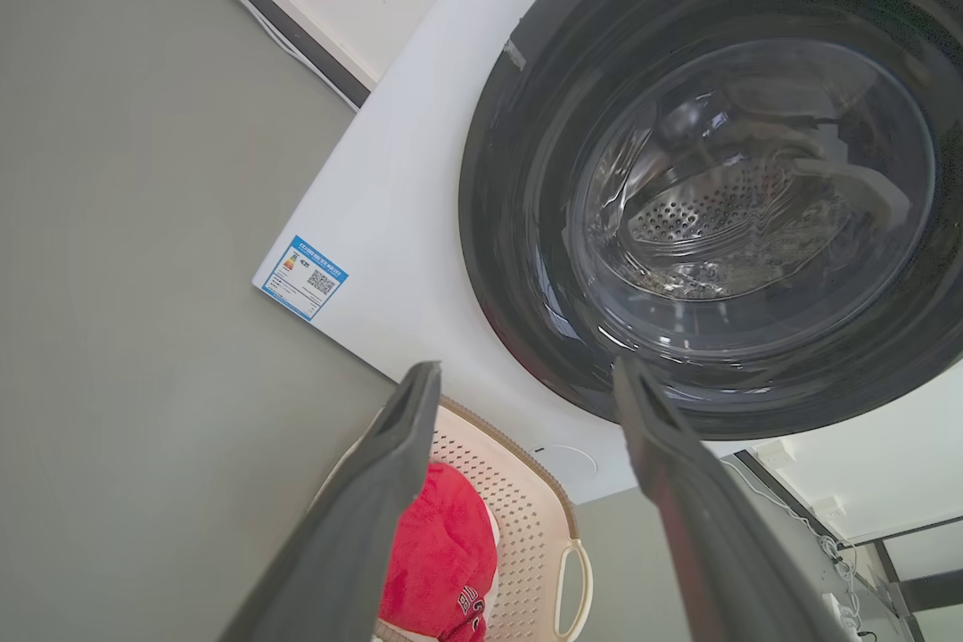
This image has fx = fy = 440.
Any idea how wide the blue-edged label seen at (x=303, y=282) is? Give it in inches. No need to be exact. 3 in.
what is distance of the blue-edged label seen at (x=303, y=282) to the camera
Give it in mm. 618 mm.
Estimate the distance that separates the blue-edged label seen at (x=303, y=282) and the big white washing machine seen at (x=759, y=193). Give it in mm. 589 mm.
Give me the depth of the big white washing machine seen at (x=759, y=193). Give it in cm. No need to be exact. 44 cm.
